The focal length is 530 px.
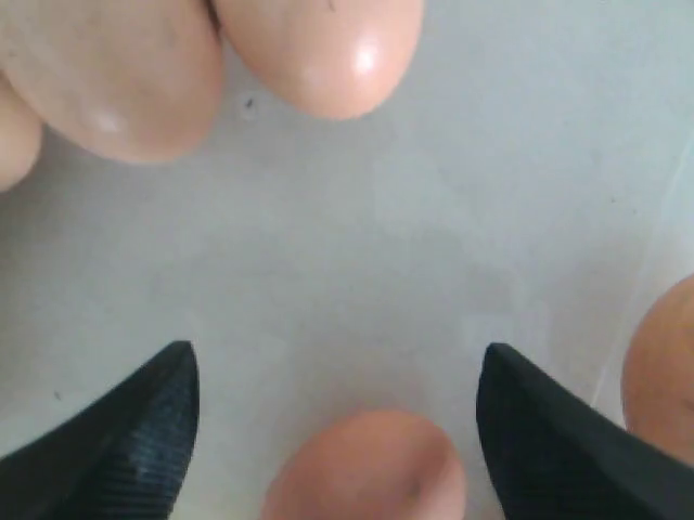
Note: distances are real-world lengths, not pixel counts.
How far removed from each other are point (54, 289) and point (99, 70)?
7.9 centimetres

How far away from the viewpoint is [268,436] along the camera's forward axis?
0.157 meters

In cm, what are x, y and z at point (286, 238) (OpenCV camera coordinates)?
(-1.6, 0.0, 14.9)

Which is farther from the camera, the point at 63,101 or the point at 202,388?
the point at 202,388

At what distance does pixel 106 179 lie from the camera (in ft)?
0.475

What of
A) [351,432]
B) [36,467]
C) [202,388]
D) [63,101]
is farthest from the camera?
[202,388]

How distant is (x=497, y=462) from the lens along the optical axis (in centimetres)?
10.9

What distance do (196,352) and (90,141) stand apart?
2.87 inches

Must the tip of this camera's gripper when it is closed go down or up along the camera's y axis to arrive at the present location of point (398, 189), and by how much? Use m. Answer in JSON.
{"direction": "up", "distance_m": 0.046}

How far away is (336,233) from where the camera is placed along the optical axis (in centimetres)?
14.9

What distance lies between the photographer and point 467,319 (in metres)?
0.154

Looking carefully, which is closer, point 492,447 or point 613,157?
point 492,447

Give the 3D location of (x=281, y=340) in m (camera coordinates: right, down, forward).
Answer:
(-0.018, 0.029, 0.153)

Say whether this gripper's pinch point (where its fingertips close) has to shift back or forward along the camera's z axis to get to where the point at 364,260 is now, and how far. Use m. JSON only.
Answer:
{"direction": "forward", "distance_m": 0.031}

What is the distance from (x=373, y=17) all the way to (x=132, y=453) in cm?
8.4

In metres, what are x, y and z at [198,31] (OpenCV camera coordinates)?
(-0.028, -0.039, 0.103)

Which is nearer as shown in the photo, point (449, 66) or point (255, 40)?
point (255, 40)

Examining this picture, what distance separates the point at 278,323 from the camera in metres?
0.153

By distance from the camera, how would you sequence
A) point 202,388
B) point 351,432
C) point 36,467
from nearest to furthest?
point 36,467 < point 351,432 < point 202,388

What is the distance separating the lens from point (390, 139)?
0.478ft

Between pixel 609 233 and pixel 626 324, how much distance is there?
0.089 feet

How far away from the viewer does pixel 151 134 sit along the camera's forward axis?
0.336ft

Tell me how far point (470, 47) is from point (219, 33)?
0.068 meters

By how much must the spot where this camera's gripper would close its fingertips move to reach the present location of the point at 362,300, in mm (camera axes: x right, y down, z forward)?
(6, -14, 32)

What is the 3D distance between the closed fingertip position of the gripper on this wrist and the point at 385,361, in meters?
0.037

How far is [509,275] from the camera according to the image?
15.3 cm
